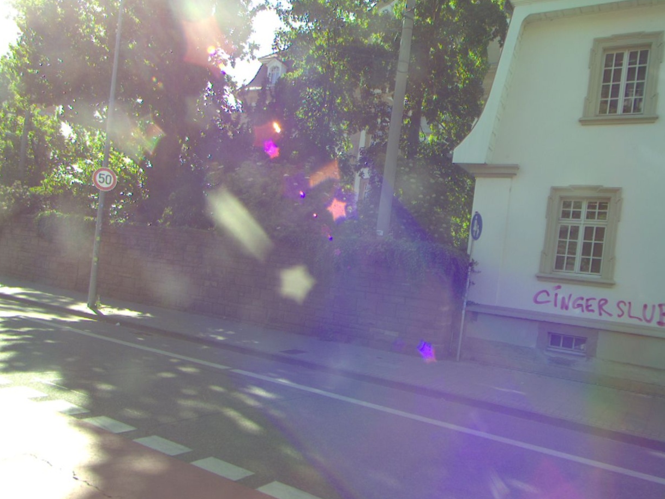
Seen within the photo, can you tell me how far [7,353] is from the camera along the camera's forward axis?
300 inches

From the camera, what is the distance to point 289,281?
14.0m

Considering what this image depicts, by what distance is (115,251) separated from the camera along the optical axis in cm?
1787

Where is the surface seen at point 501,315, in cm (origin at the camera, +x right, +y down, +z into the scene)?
(375, 142, 1170)

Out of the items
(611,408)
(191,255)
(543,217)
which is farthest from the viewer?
(191,255)

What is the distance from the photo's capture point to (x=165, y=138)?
69.0 feet

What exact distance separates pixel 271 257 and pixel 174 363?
6169 millimetres

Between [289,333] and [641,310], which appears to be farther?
[289,333]

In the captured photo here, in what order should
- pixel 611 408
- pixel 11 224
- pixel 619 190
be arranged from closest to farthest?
pixel 611 408
pixel 619 190
pixel 11 224

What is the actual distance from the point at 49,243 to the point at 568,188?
17.4 m

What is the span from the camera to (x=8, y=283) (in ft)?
64.0

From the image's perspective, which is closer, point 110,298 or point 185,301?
point 185,301

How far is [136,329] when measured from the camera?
12.4m

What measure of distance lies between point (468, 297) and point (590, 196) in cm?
328

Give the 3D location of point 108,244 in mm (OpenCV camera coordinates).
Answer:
(-7320, -117, 18083)

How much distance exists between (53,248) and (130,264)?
4.31 m

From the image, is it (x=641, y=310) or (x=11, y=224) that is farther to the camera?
(x=11, y=224)

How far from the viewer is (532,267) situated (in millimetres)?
11603

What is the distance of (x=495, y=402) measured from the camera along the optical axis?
8064mm

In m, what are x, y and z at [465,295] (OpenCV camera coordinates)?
(3.07, 1.02, 12.23)

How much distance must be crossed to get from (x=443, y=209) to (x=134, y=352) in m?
12.1

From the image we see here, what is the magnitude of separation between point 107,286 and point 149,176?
17.1 feet

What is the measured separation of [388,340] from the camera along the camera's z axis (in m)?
12.3
